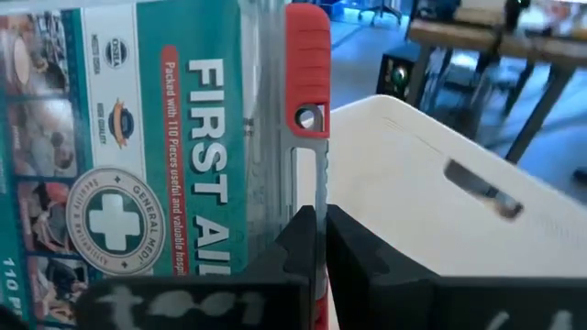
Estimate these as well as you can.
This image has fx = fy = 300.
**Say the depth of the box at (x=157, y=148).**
approx. 10.0 cm

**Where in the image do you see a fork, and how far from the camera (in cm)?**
I can't find the fork in this picture.

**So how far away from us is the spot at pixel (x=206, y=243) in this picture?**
approx. 10.3 cm

